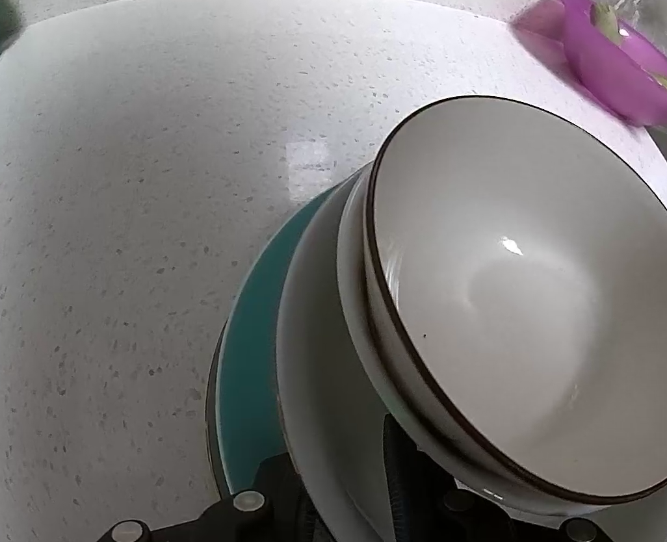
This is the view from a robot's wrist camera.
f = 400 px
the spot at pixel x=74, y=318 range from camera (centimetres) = 11.8
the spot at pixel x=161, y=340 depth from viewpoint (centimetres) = 12.1
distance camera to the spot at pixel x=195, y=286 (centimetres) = 13.2
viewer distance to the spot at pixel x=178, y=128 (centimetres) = 16.8
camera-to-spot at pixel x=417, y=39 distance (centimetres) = 25.2
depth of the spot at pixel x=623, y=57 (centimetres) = 23.3
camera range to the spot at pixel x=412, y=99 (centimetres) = 20.7
